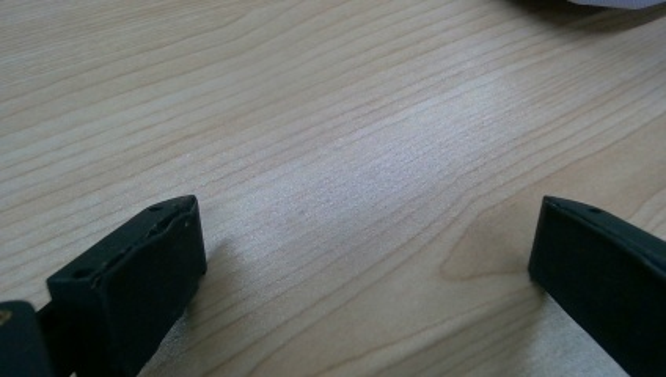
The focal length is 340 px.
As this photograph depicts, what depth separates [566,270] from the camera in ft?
0.246

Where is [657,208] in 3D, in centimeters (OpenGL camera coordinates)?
(10.1, -0.6, -10.6)

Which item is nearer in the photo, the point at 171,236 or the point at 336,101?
the point at 171,236

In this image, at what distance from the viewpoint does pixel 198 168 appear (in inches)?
4.39

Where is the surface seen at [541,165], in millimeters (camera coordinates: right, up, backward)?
(69, 8, -112)

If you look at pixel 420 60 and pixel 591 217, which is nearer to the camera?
pixel 591 217

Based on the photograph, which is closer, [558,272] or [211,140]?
[558,272]

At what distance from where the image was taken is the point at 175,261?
0.074 metres

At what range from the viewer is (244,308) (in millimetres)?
92

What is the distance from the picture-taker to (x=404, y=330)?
0.090 metres

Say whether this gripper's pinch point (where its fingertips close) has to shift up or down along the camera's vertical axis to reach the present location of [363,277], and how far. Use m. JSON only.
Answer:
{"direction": "down", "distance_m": 0.017}

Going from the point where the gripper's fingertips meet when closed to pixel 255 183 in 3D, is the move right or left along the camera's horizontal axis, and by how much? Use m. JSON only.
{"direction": "left", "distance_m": 0.035}

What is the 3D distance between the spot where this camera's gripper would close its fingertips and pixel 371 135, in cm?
2.6

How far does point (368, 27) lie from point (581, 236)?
112mm

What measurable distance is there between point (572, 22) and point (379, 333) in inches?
5.94

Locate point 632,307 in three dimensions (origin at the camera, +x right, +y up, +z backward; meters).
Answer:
(0.054, -0.021, -0.061)

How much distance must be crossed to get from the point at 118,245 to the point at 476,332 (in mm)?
87

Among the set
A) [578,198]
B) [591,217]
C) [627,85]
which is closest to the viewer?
[591,217]

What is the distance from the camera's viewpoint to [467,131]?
0.389ft

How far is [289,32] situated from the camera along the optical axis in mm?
140

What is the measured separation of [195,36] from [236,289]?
0.344 feet

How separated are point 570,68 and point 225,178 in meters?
0.136

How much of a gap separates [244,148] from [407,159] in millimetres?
55

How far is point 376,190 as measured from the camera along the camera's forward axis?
4.26 inches

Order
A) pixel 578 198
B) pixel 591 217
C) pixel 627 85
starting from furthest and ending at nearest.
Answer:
pixel 627 85
pixel 578 198
pixel 591 217

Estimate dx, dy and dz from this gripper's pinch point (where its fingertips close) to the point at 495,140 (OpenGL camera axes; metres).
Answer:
(0.046, 0.024, -0.003)

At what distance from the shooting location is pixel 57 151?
0.375ft
